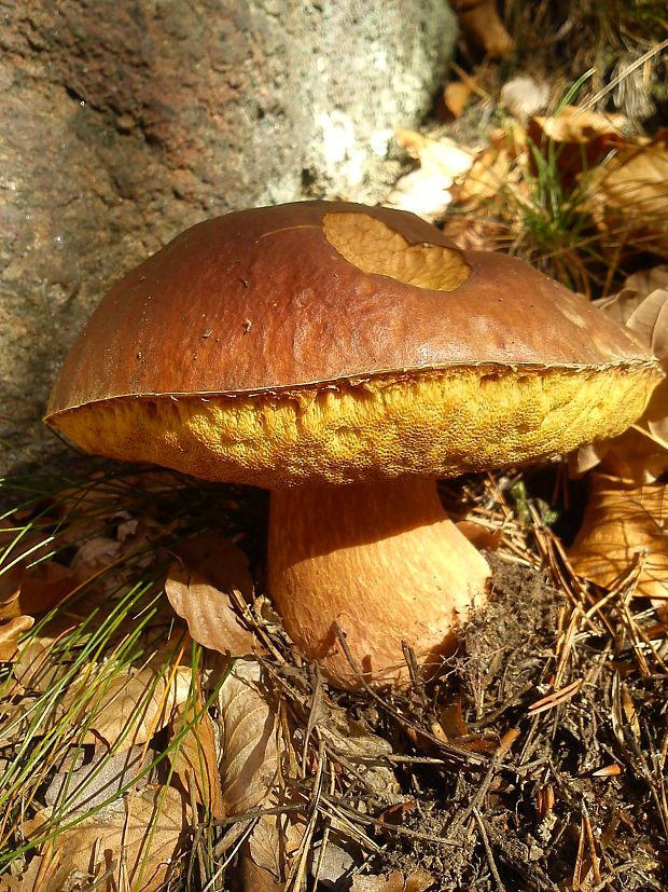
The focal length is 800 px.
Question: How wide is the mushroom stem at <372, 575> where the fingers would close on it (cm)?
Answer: Approx. 5.6 centimeters.

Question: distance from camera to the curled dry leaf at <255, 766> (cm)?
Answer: Approx. 20.4 centimeters.

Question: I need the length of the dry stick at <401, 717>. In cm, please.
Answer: Approx. 4.8 centimeters.

